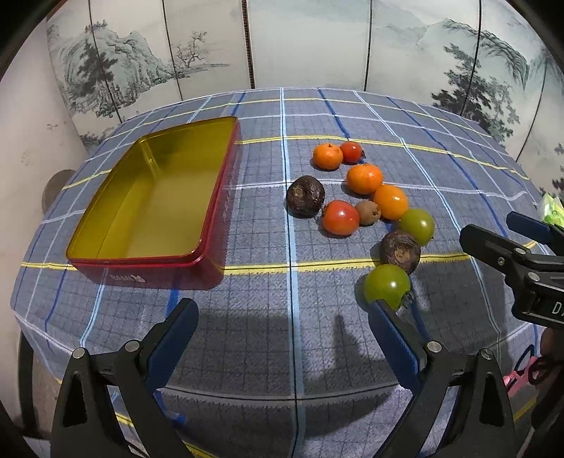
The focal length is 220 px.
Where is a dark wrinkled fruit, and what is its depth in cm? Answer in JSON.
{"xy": [306, 193], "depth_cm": 20.3}
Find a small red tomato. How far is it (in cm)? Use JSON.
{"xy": [341, 218], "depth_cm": 18.4}
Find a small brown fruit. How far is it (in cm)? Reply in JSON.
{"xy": [369, 210], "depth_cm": 19.2}
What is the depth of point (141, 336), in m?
0.14
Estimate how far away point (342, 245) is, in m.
0.20
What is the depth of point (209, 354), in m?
0.14
